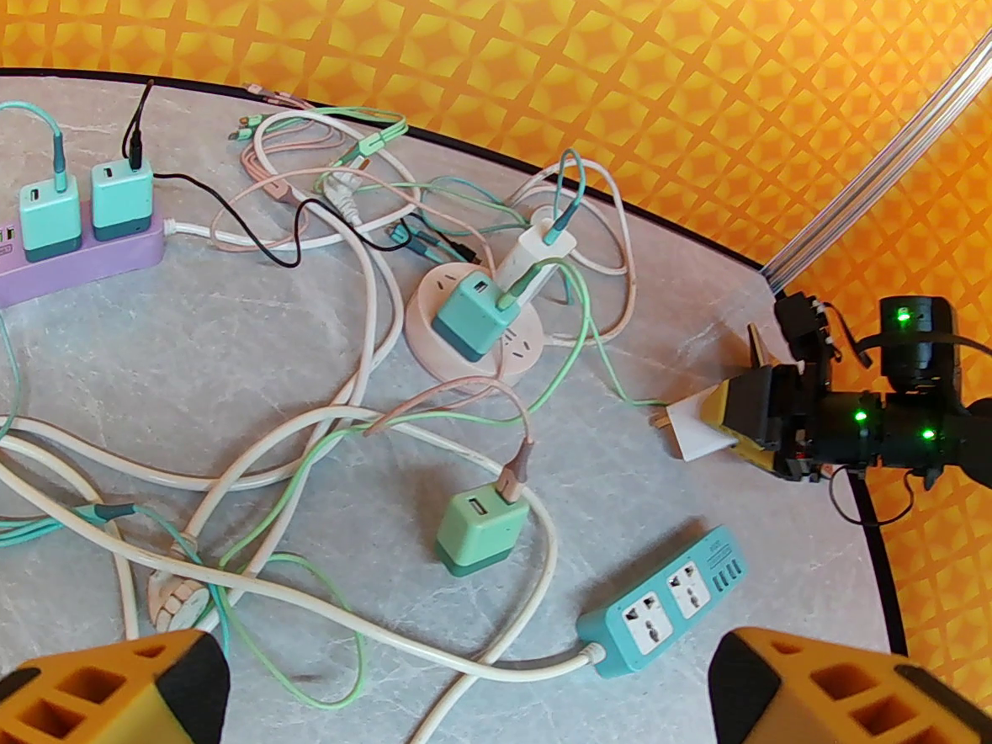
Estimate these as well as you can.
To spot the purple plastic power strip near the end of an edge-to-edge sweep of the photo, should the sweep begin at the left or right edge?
right
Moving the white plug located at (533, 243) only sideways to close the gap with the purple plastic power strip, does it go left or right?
left
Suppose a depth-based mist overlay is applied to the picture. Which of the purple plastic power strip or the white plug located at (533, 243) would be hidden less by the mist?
the purple plastic power strip
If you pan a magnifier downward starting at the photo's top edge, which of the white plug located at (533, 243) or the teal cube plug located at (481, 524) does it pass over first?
the white plug
